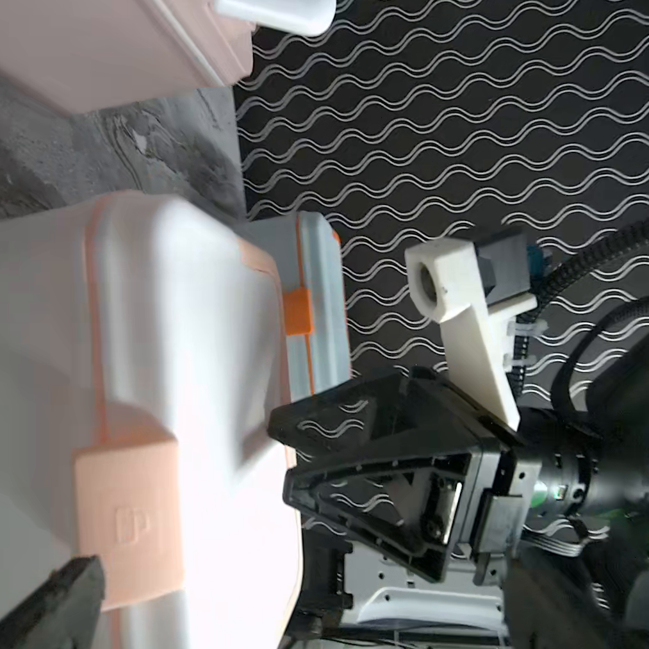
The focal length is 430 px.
(1) What's the horizontal offset of the peach latch at pixel column 127, row 526 from the tool tip in this view? Use centimetres.
Solution: left 5.7
(2) How far should I advance the hand so its fingertips are level with the peach latch at pixel column 127, row 526? Use centimetres.
Solution: 3.3
